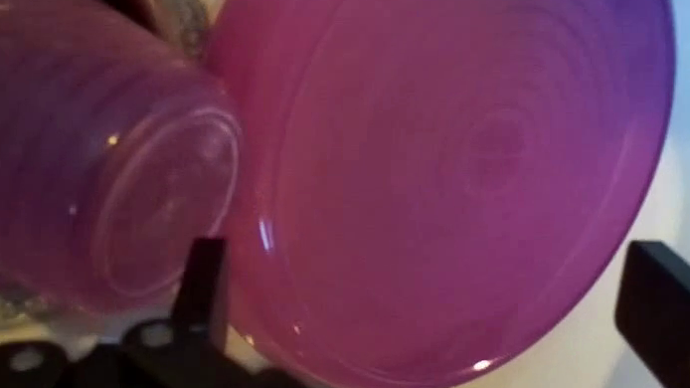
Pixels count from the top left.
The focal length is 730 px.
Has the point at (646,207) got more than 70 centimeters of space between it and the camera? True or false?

False

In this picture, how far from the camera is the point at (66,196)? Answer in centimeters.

About 13.5 centimeters from the camera.

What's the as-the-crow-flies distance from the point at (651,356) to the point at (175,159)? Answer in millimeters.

Estimated: 105 millimeters.

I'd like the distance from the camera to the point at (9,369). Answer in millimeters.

Depth: 101 millimeters.

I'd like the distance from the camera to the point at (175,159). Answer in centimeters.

It's about 14.9 centimeters away.

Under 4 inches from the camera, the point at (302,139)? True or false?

False

